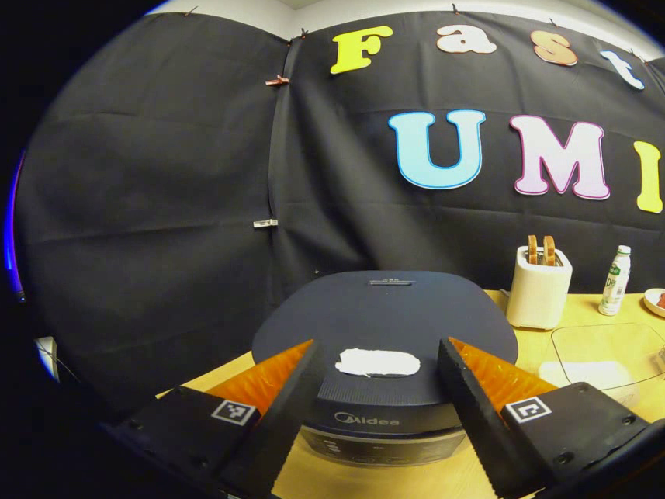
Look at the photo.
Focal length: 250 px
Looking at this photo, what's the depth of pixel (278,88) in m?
0.918
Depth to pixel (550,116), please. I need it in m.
0.452
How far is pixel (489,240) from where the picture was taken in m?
0.672
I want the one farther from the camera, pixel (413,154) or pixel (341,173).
pixel (341,173)
